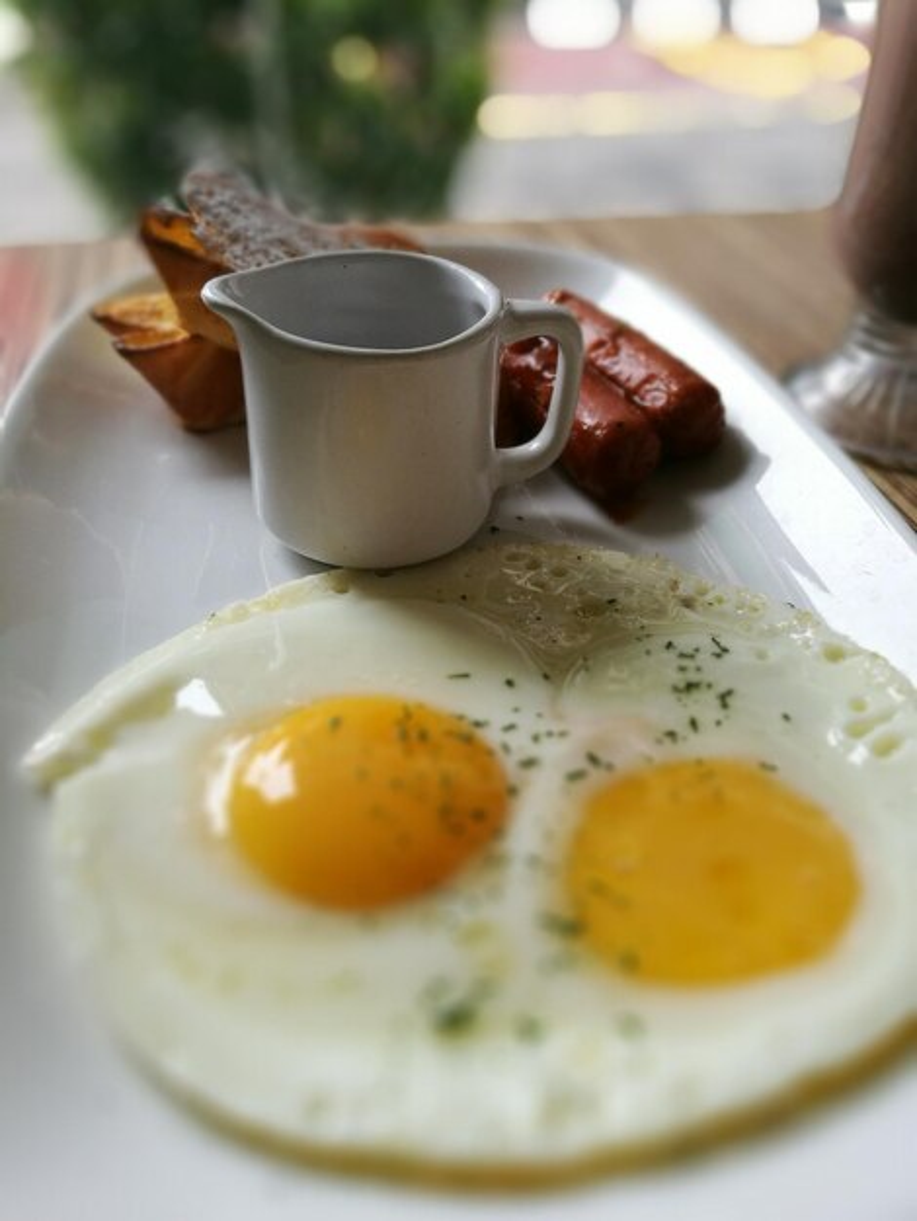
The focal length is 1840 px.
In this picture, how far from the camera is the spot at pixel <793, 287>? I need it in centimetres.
55.0
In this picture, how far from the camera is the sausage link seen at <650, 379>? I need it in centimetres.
43.3
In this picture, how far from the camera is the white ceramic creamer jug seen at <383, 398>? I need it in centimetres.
37.3
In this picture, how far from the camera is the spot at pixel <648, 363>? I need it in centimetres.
43.5
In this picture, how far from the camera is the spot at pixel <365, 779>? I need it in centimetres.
33.2
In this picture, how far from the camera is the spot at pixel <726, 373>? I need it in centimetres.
45.7
